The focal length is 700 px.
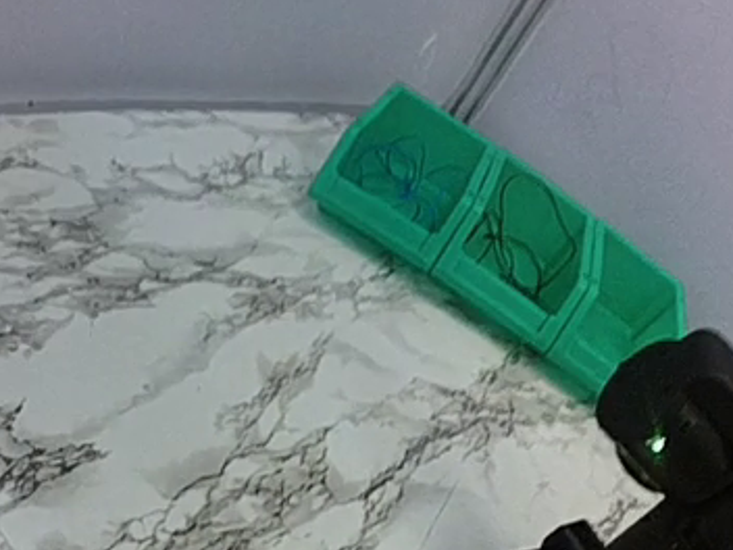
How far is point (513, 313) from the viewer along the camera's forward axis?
59.8cm

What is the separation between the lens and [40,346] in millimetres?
405

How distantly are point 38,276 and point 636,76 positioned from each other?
0.647m

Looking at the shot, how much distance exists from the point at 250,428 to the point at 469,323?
9.97 inches

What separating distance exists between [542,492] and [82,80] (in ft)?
1.711

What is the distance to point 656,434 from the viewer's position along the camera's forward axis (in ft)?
0.980

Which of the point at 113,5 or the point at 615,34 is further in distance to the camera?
the point at 615,34

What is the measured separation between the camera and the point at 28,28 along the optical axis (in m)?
0.504

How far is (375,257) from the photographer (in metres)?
0.625

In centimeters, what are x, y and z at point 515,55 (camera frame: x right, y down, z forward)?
(19.1, -27.7, 85.2)

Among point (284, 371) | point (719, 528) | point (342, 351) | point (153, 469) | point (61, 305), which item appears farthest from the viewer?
point (342, 351)

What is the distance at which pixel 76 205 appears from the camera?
0.505 meters

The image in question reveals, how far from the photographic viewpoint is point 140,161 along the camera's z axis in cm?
57.6

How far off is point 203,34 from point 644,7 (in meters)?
0.480

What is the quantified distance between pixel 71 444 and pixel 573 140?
0.661 metres

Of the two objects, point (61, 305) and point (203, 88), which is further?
point (203, 88)

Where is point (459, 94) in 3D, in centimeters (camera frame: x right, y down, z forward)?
(12.4, -23.5, 90.0)

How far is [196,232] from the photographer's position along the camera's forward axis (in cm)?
54.5

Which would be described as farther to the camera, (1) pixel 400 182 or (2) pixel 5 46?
(1) pixel 400 182

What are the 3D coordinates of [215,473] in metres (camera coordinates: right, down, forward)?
(-0.090, 0.119, 0.402)

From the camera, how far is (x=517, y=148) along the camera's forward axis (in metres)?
0.877

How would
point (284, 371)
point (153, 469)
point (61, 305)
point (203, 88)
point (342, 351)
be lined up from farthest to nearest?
point (203, 88) → point (342, 351) → point (284, 371) → point (61, 305) → point (153, 469)

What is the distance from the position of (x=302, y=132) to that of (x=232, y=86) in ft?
0.293
